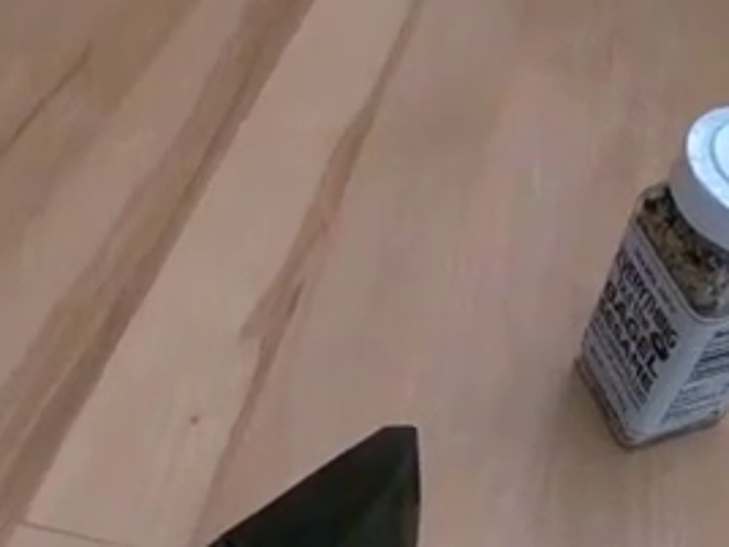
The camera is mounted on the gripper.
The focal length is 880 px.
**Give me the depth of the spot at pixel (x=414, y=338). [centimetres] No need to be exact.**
about 30 cm

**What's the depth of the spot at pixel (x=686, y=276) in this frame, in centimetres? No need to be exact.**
about 22 cm

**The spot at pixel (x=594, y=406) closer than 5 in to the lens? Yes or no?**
no

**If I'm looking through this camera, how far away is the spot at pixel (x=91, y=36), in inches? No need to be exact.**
about 15 in

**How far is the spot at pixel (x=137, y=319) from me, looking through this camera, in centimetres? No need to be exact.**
about 30 cm

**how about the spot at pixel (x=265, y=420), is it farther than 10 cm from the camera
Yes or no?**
yes

